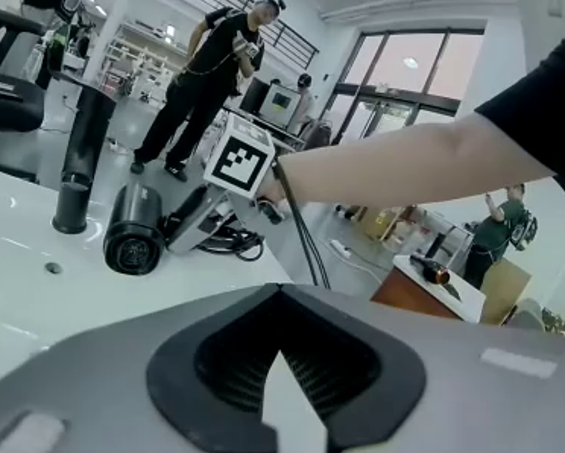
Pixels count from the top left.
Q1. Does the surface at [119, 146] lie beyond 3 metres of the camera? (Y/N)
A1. N.

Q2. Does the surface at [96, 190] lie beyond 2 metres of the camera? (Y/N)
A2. N.

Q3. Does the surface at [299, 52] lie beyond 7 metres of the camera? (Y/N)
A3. N.

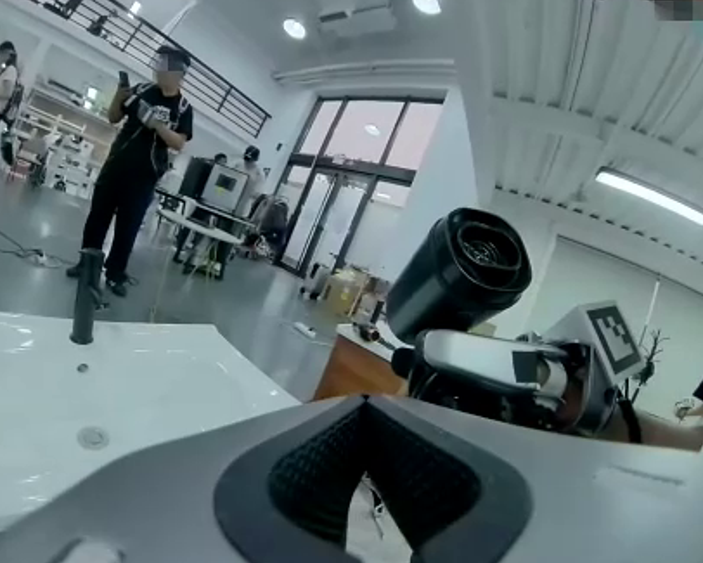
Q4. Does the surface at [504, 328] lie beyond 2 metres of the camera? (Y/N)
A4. Y.

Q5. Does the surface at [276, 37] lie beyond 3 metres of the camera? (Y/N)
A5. Y.

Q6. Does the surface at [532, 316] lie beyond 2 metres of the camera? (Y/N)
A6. Y.

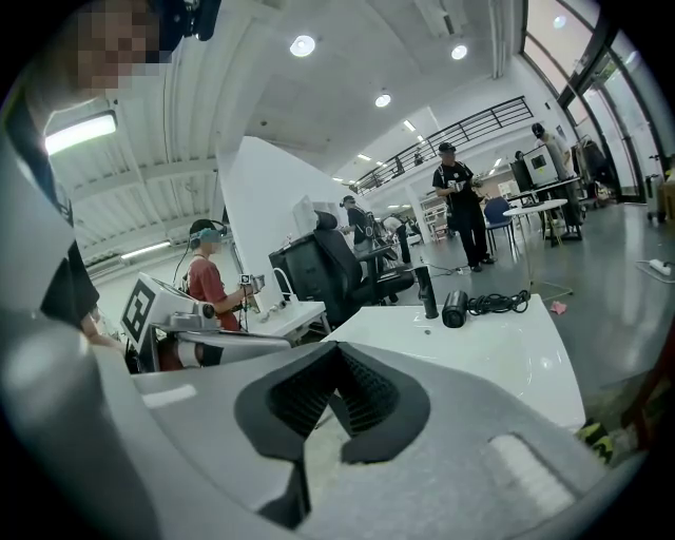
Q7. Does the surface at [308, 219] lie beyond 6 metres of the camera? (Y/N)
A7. N.

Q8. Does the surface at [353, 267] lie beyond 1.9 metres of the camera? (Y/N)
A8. N.

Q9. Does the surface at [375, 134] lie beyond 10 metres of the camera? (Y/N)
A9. N.

